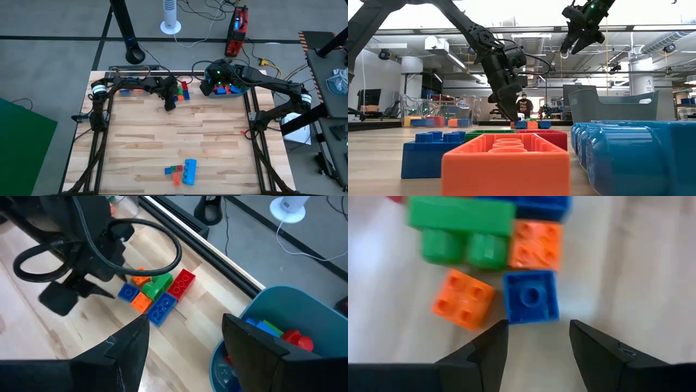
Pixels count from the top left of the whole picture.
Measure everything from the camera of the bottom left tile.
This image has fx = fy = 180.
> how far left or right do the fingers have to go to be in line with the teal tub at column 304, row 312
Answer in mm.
Something like 186 mm right.
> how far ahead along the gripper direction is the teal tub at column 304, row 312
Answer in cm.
Roughly 13.9 cm.
